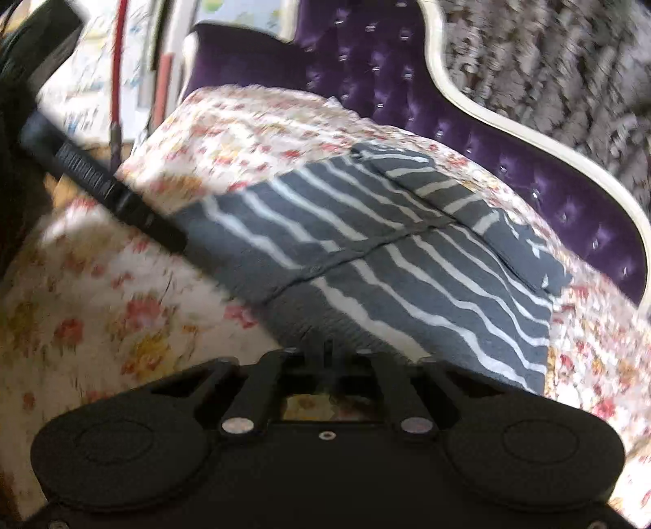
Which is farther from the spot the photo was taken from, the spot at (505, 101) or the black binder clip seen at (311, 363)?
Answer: No black binder clip in view, so I can't say.
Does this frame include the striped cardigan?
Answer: Yes.
